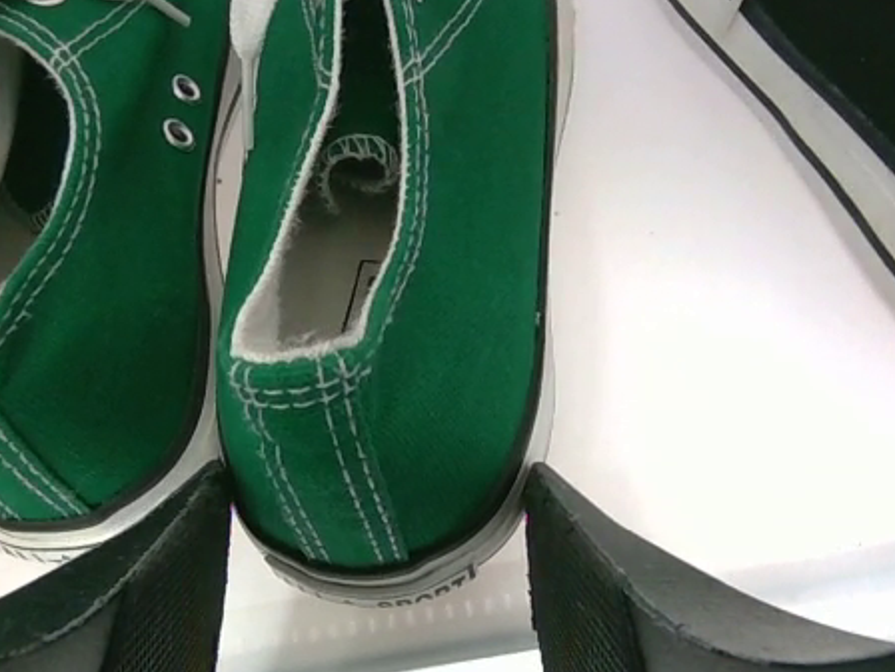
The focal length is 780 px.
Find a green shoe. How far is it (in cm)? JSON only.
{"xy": [386, 405], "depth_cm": 12.3}
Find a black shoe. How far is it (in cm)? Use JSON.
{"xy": [876, 19], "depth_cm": 17.5}
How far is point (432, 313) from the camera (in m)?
0.132
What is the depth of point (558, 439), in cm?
17.2
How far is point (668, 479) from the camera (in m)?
0.163
